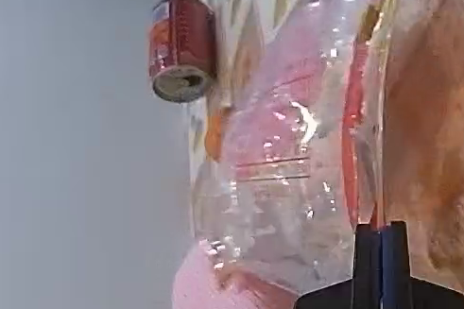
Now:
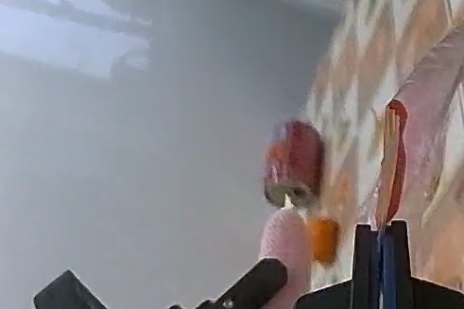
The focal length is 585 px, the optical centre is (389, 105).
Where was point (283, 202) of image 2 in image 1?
[178, 97]
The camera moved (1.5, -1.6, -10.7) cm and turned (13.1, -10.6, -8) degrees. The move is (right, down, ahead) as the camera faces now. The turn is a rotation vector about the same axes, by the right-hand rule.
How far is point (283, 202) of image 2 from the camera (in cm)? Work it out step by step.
Same point in image 1: (178, 97)
Lens distortion: too large to triangulate
Depth ≈ 66.7 cm
